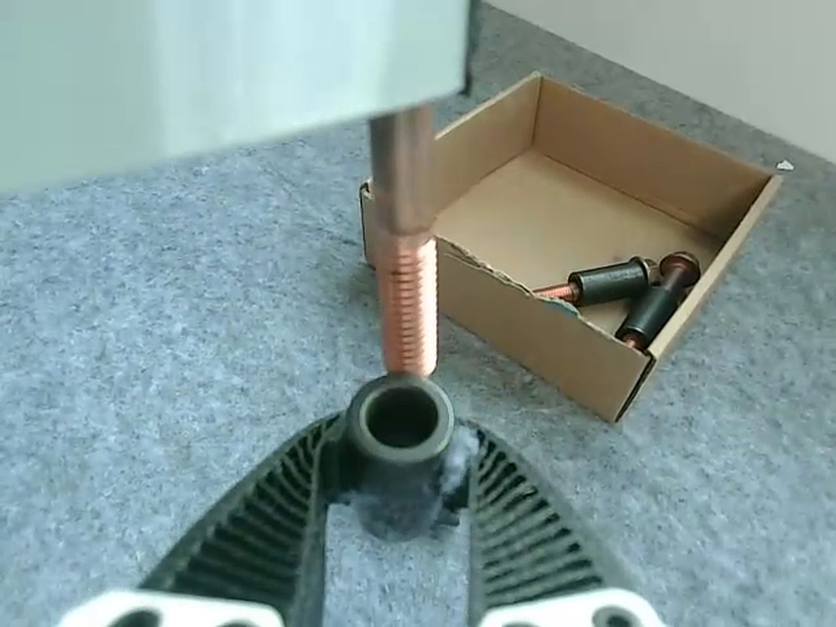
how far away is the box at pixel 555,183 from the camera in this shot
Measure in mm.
361 mm

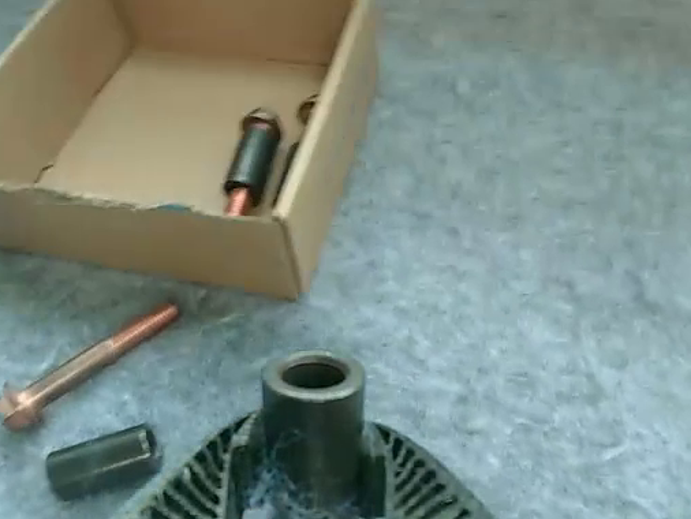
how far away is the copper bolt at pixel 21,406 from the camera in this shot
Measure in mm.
216 mm

